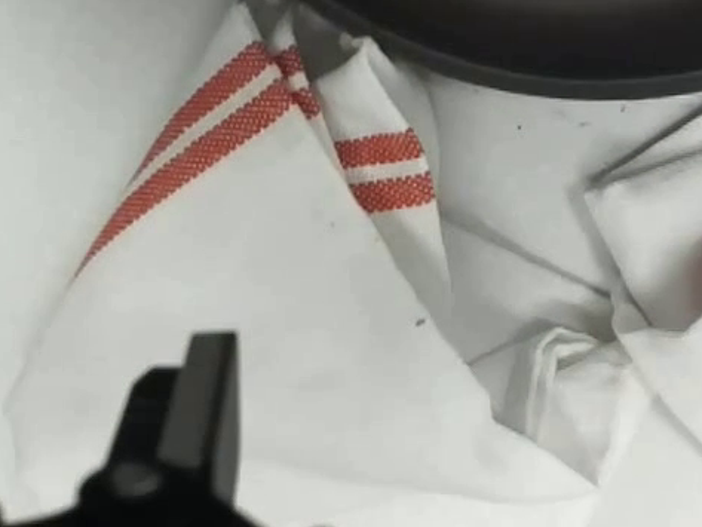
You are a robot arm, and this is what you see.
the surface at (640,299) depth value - 38 centimeters
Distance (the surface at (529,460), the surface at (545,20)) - 14 centimeters
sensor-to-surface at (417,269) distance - 33 centimeters
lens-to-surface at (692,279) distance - 37 centimeters
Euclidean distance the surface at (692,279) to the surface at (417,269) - 10 centimeters
